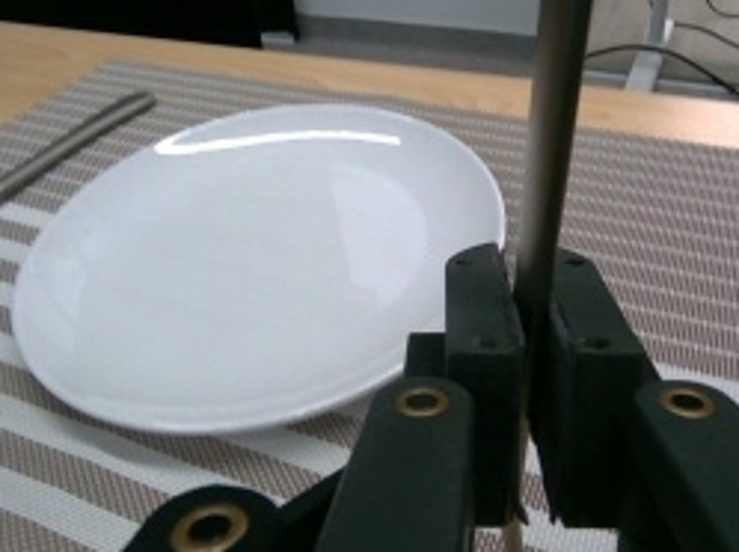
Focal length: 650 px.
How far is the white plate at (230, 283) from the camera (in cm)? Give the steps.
Actual span ≈ 19.2 cm
Edges: (23, 347), (496, 190)
Apparent span = √((496 - 23)² + (347 - 190)²) = 498 px
Distance from the camera = focal length × actual span / apparent span = 650 × 19.2 / 498 = 25.1 cm
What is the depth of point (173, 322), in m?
0.254
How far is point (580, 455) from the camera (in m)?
0.076
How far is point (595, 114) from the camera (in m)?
0.360
